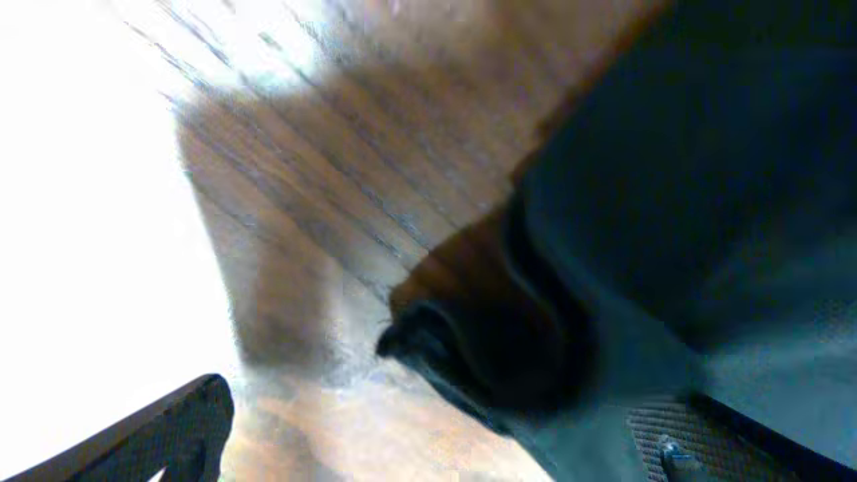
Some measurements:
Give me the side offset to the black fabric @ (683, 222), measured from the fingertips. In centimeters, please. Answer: From here, 6 cm to the right.
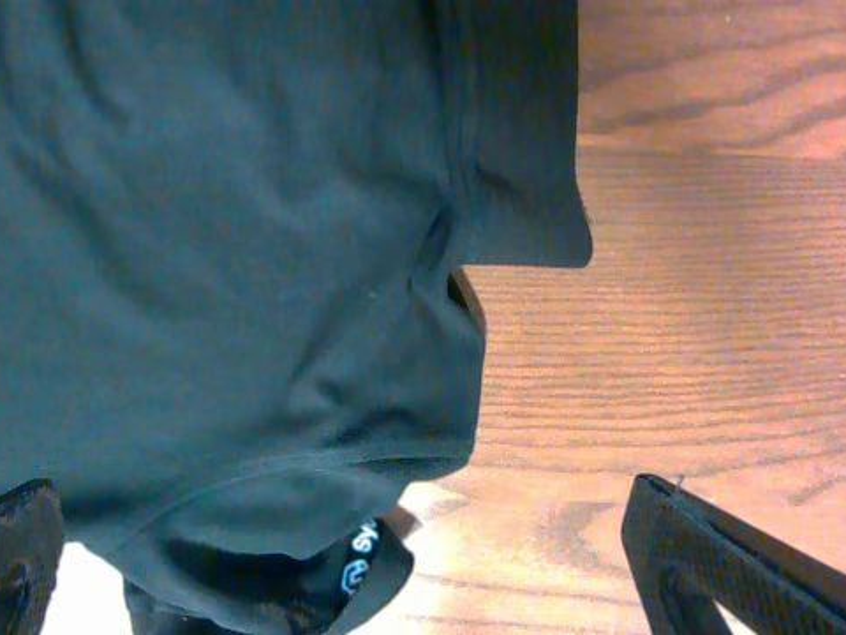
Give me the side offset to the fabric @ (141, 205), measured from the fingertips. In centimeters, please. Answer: From here, 9 cm to the left.
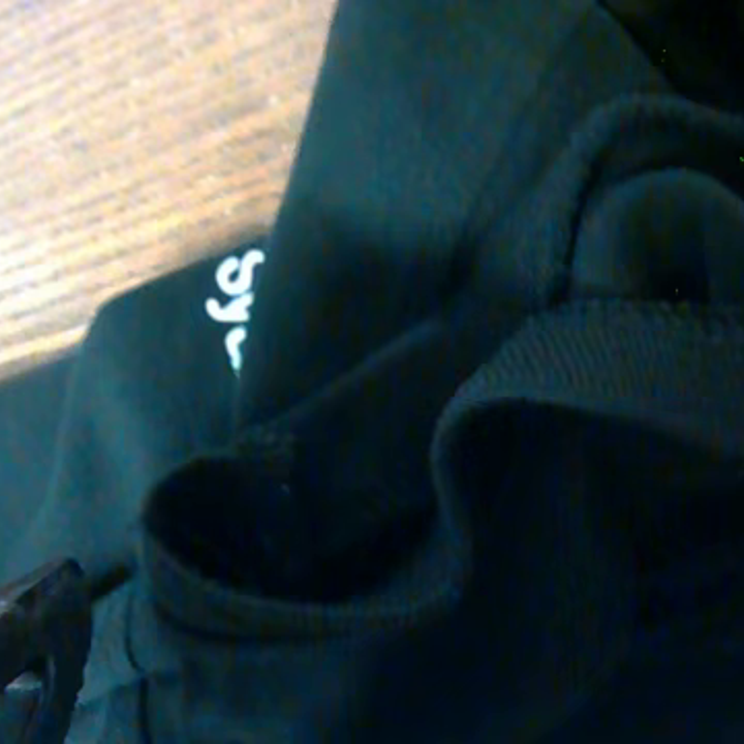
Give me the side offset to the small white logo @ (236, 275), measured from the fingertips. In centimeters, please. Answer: From here, 4 cm to the left.
